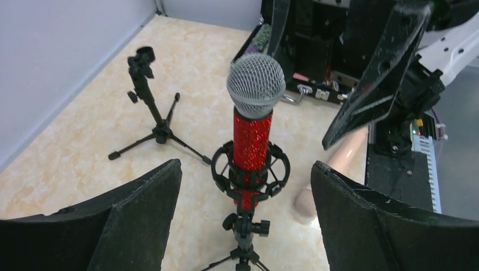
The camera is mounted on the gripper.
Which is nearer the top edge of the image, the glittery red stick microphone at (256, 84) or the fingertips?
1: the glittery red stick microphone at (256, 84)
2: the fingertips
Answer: 1
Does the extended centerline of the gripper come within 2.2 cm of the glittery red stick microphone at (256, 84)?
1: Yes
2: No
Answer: 1
